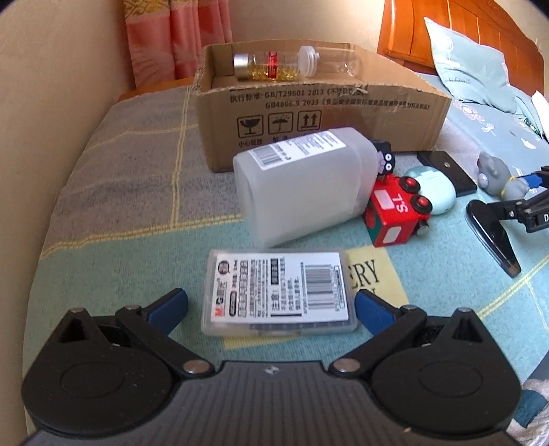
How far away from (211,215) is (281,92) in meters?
0.106

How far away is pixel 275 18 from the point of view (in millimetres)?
789

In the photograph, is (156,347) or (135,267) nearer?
(156,347)

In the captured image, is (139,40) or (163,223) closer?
(163,223)

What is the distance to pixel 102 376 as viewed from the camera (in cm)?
4.7

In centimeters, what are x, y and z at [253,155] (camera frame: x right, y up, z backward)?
(-1.0, 4.1, -13.6)

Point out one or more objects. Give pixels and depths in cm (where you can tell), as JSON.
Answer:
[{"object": "red toy bus", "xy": [398, 213], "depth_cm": 15.8}, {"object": "cardboard box", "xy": [308, 113], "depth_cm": 18.7}, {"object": "frosted white jar", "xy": [305, 185], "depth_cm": 13.7}, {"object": "flat clear plastic case", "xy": [278, 292]}]

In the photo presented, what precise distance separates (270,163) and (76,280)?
16.5 cm

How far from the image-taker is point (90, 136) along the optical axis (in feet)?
0.927

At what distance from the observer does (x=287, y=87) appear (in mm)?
165

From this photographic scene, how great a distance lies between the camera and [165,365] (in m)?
0.059

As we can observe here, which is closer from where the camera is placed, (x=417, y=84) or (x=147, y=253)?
(x=147, y=253)

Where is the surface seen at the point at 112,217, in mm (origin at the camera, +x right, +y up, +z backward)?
(-134, 11, -184)

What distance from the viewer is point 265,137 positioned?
7.75 inches

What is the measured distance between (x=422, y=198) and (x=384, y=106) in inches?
3.57

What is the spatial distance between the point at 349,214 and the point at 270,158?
0.070 m

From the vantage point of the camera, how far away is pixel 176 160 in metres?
0.228

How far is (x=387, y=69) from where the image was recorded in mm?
279
